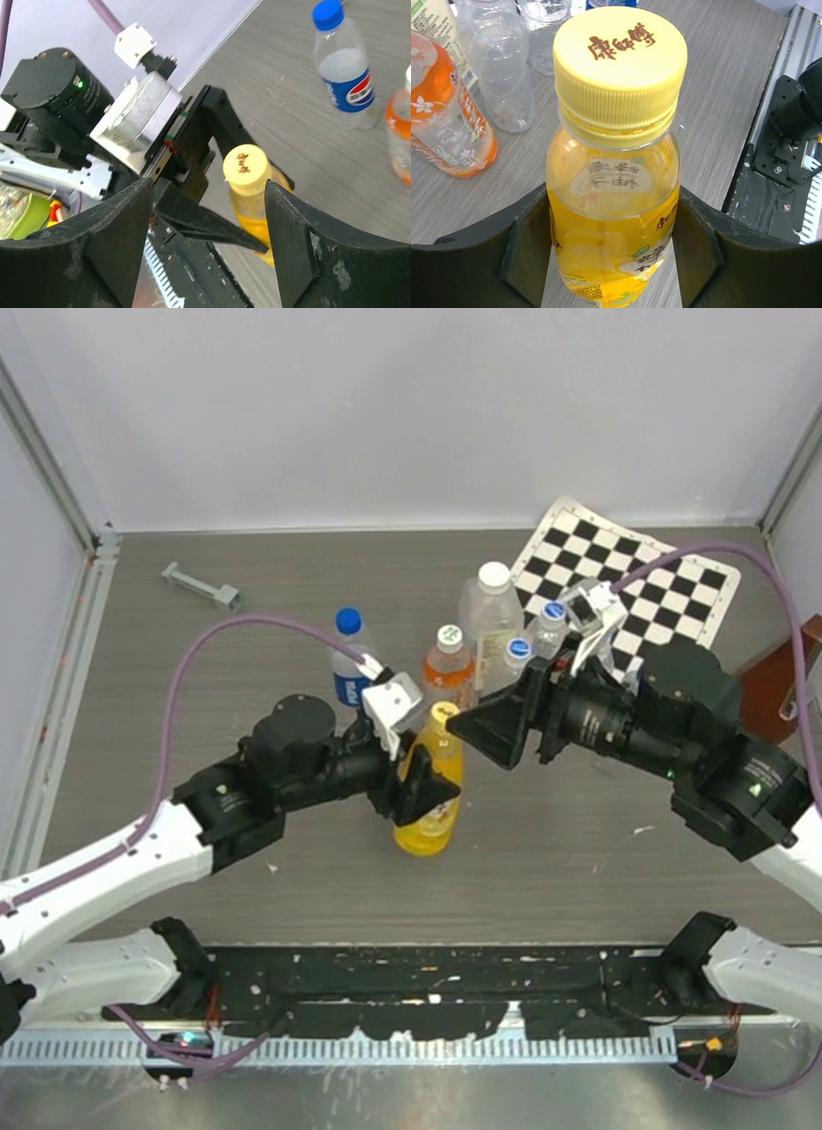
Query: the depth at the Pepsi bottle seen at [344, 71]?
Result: Estimated at 33.5 centimeters.
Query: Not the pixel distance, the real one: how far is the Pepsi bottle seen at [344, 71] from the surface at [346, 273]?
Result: Best guess: 33.7 centimeters.
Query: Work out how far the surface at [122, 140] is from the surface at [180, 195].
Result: Somewhere around 6.3 centimeters.
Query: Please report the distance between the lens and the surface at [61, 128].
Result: Close to 22.0 centimeters.
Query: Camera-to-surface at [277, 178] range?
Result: Roughly 21.4 centimeters.
